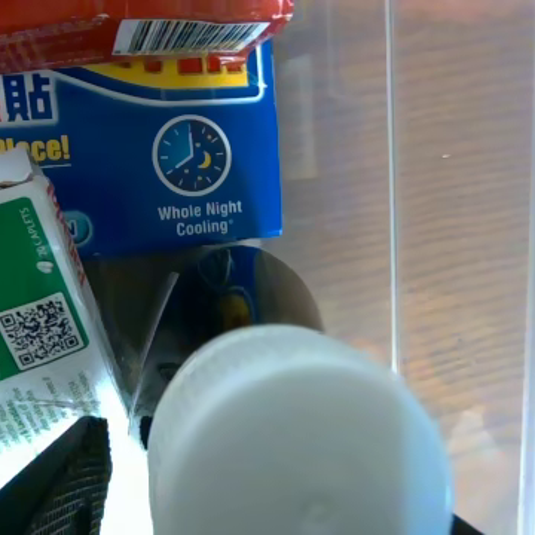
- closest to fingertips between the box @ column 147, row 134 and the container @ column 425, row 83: the box
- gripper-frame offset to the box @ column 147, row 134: left by 1.2 cm, up by 4.9 cm and forward by 5.1 cm
